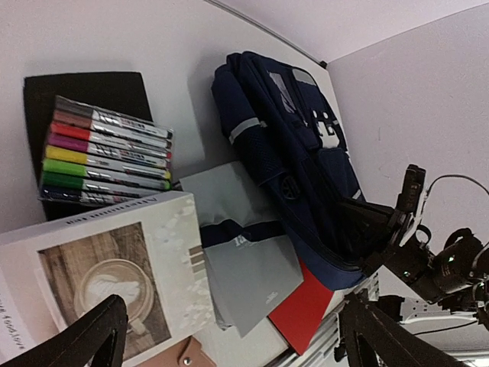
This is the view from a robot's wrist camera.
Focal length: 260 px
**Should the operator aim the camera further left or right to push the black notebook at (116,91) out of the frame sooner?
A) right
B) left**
A)

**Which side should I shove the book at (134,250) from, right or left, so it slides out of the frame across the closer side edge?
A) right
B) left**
A)

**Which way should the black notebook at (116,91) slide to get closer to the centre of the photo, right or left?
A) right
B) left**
A)

